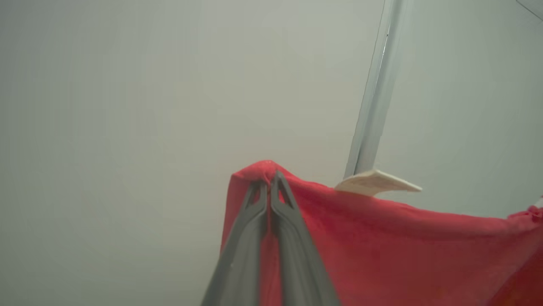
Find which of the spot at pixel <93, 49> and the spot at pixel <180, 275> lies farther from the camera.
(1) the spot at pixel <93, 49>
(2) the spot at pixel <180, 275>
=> (2)
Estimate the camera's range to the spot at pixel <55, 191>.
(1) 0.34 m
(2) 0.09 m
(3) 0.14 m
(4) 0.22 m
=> (1)
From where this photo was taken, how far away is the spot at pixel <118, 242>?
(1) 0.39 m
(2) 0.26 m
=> (1)
